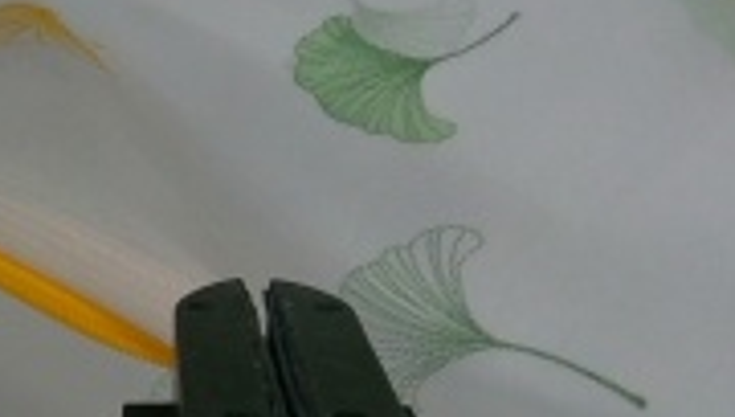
Operator: Identify the one closer to the camera: point (492,325) or point (112,108).
Robot: point (492,325)
Operator: What's the depth of point (520,402) in this frame?
Robot: about 0.166 meters
Operator: Of point (426,414) and point (222,120), which lies nearer to the camera?
Robot: point (426,414)
Operator: distance camera point (100,280)
Robot: about 0.179 meters
Operator: Along the viewing direction, how far away is point (704,226)?
Robot: about 0.195 meters
Operator: Give the 3D distance separating point (492,325) and point (704,226).
Robot: about 0.050 meters
